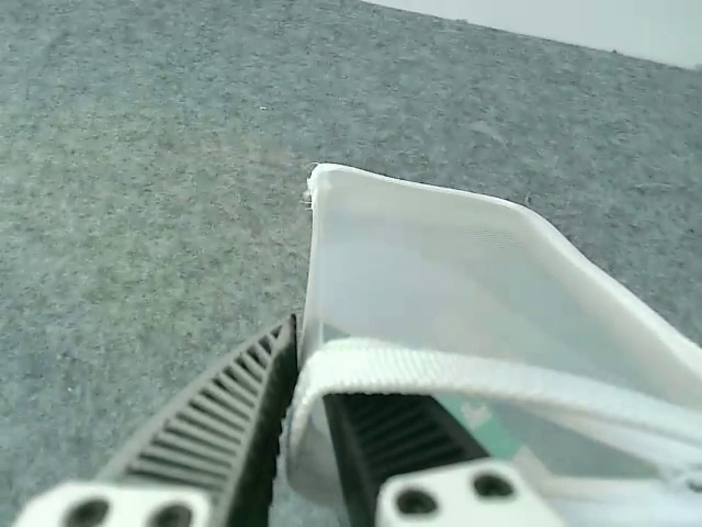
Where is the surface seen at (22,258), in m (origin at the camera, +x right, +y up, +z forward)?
(-0.168, 0.005, 0.254)

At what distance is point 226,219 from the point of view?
27.9 centimetres

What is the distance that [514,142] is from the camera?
336mm

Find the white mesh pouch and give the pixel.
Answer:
[439, 276]

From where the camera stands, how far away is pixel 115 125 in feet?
1.01

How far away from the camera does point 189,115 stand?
0.32m

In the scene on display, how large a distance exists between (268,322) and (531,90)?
26.3 centimetres

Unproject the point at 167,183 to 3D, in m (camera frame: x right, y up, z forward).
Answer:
(-0.106, 0.049, 0.288)

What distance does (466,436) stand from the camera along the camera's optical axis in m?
0.09

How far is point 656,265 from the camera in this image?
11.62 inches

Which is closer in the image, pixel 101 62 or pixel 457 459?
pixel 457 459

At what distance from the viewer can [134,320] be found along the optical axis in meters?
0.24

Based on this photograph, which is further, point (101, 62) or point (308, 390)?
point (101, 62)

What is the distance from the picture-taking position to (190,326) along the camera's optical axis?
0.24 m

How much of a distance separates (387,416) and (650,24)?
0.44 metres

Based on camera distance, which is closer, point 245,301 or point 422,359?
point 422,359

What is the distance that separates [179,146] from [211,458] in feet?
0.84

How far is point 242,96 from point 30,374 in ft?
0.69
